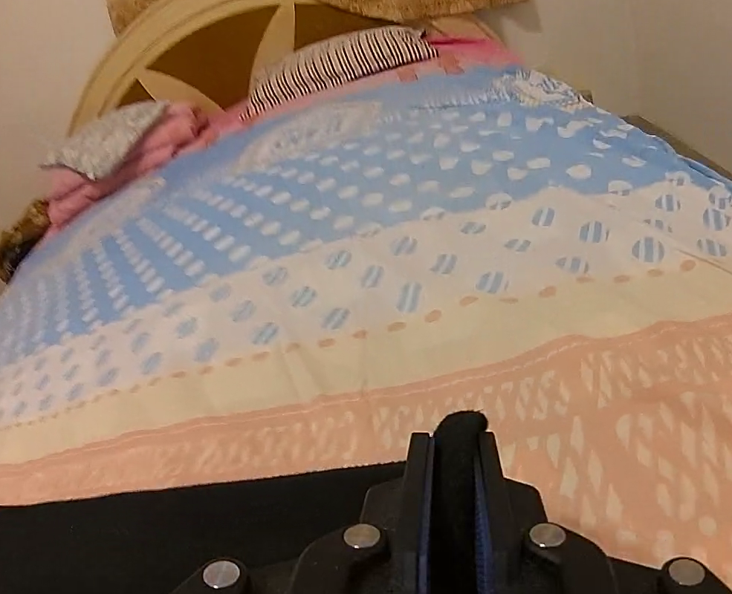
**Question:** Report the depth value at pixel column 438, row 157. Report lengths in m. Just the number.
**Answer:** 0.613

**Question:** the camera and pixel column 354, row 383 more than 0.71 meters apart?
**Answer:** No

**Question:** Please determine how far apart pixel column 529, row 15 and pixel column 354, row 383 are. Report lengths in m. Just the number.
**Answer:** 1.694

